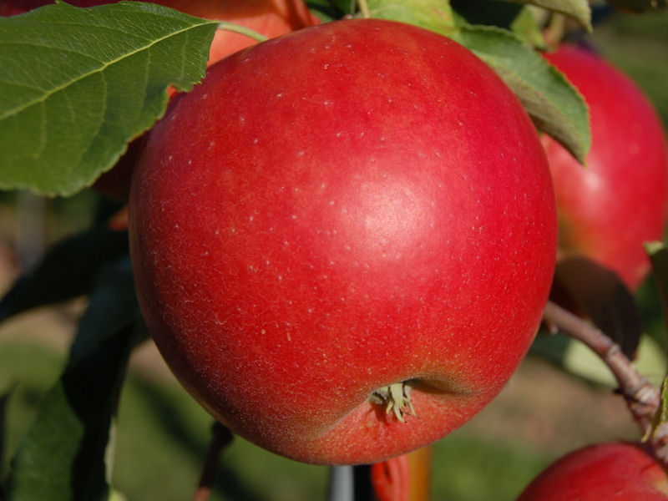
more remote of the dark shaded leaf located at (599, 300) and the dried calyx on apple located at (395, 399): The dark shaded leaf.
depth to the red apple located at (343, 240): 19.2cm.
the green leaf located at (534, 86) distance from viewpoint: 23.1cm.
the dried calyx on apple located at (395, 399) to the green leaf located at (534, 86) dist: 6.9cm.
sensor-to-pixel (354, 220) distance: 19.2cm.
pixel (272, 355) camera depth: 19.6cm.
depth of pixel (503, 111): 20.6cm.
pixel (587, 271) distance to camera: 28.2cm.
